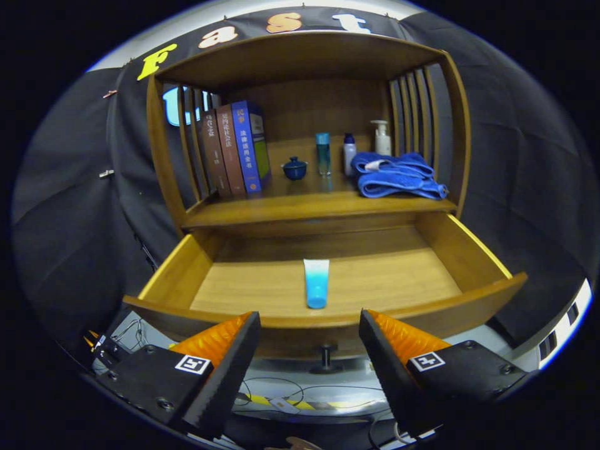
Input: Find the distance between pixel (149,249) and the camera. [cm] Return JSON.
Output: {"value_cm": 107.3}
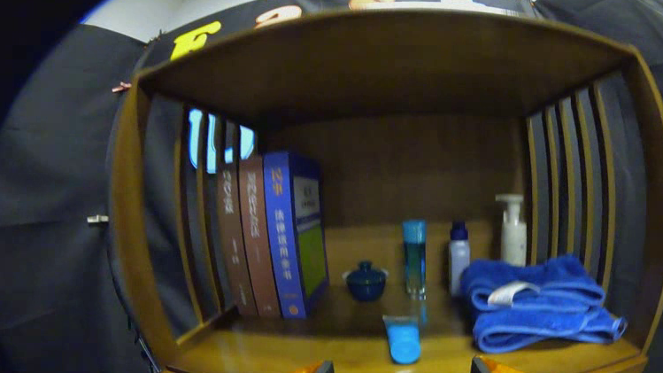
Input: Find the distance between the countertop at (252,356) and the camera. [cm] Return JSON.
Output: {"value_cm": 26.9}
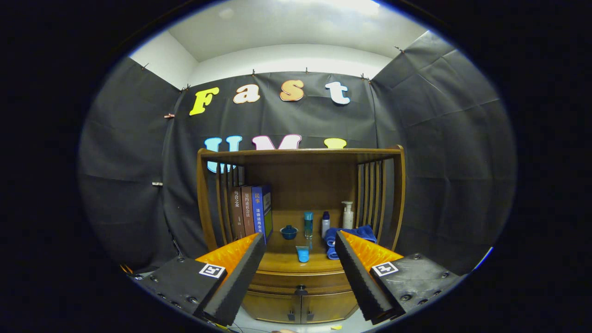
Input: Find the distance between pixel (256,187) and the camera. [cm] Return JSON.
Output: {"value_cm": 52.4}
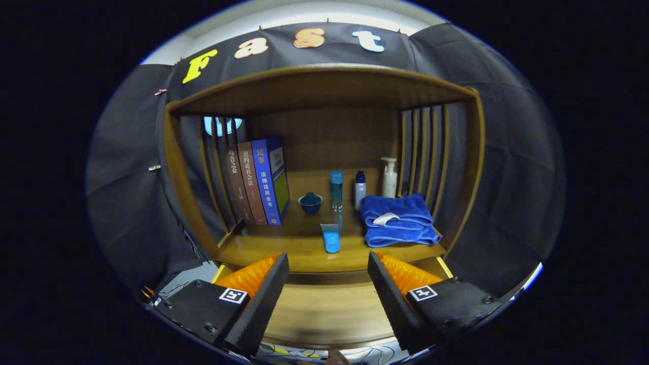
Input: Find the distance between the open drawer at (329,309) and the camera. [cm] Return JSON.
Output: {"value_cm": 27.9}
